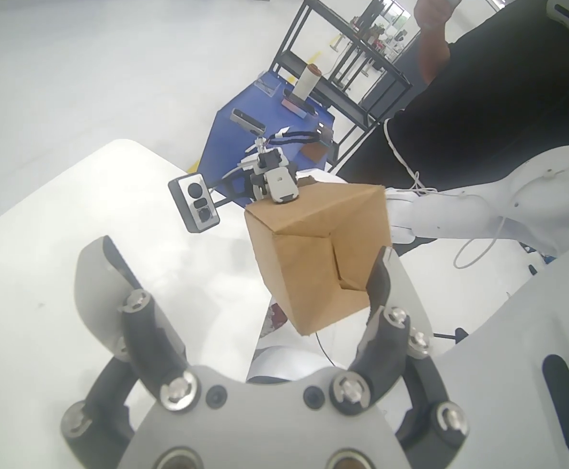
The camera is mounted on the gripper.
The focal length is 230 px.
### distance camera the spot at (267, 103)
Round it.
36 in.

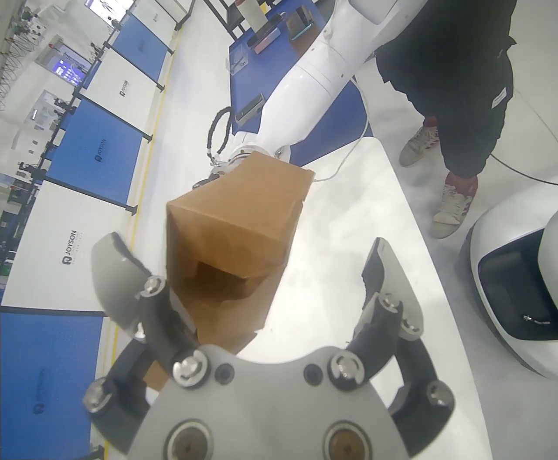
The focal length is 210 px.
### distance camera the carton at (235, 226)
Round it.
5 in.

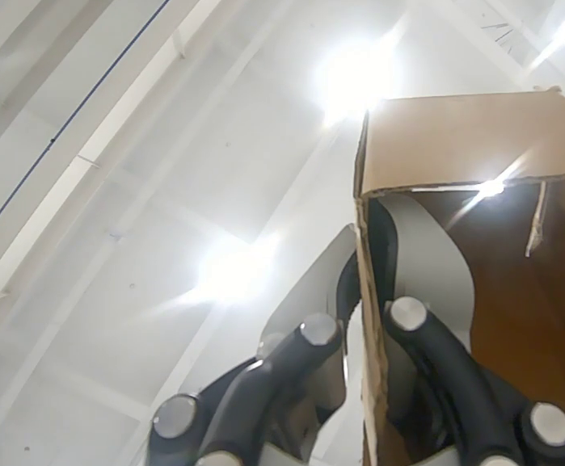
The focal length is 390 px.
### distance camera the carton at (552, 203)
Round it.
6 in.

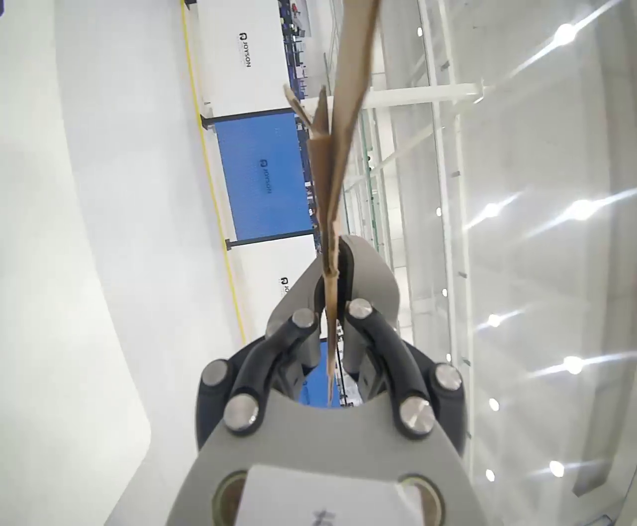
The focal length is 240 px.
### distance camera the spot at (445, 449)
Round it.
2 in.

